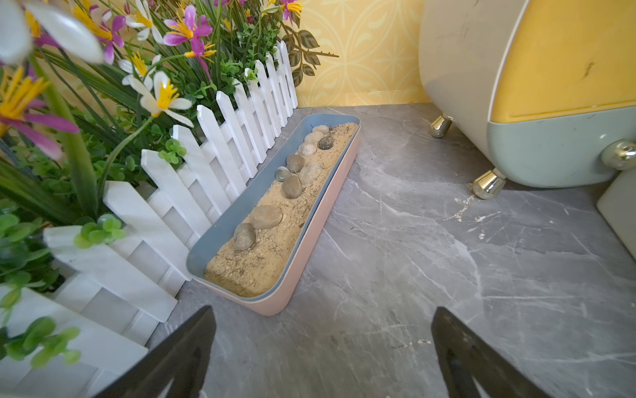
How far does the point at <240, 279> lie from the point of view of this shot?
18 cm

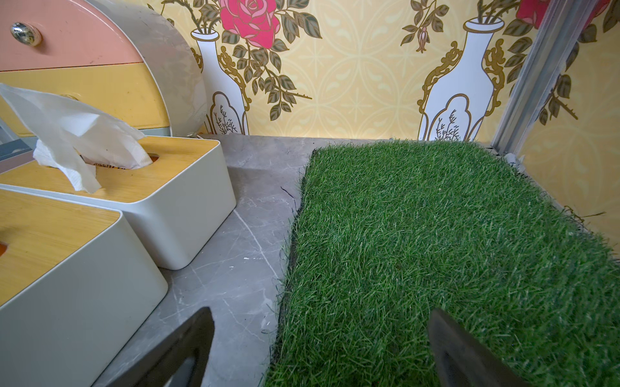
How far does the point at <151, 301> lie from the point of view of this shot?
21 cm

